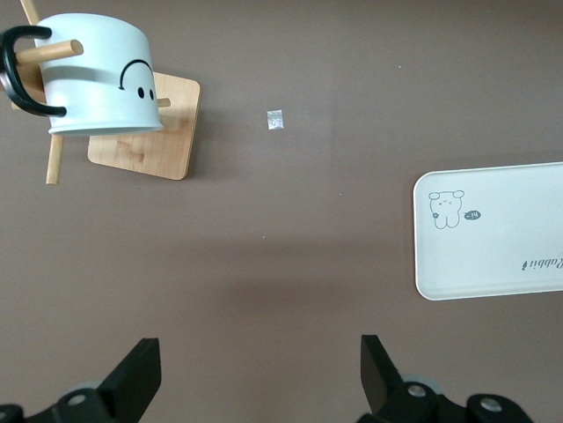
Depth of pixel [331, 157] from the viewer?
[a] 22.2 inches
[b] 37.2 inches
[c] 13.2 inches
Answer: [a]
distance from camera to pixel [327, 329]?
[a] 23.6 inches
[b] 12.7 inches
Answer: [a]
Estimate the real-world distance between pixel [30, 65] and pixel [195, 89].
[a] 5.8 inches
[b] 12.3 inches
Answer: [b]
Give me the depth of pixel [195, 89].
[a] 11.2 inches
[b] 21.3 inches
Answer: [b]
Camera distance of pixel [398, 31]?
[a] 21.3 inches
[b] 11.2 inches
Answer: [a]
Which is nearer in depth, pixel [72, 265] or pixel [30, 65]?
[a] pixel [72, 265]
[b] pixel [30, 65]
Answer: [b]
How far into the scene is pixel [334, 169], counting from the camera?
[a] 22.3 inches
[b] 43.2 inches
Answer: [a]
